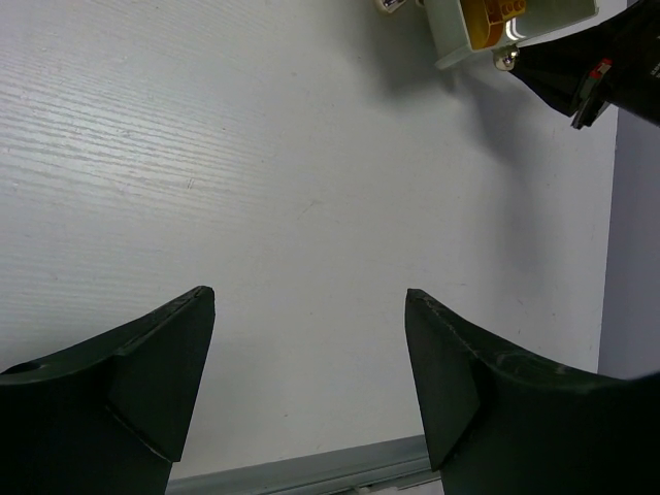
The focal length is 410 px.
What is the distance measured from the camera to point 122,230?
0.828ft

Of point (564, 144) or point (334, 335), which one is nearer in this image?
point (334, 335)

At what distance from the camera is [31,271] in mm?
227

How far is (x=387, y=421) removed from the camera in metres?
0.38

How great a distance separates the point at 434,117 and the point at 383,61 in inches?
3.11

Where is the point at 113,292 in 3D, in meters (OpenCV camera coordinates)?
(-0.130, 0.025, 0.251)

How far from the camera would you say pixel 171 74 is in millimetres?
266

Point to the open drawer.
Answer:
[557, 15]

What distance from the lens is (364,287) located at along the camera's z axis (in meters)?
0.36

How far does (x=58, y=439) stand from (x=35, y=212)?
210 mm

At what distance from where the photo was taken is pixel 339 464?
35.2 centimetres

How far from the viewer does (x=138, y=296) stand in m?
0.26

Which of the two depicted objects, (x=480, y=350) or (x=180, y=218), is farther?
(x=180, y=218)

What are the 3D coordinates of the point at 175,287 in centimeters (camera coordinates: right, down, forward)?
(-9.8, 2.4, 27.2)

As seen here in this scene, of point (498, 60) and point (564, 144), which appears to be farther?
point (564, 144)

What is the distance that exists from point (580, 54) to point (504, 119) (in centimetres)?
12.0

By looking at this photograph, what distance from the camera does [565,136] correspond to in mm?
548

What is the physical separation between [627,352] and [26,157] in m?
0.81
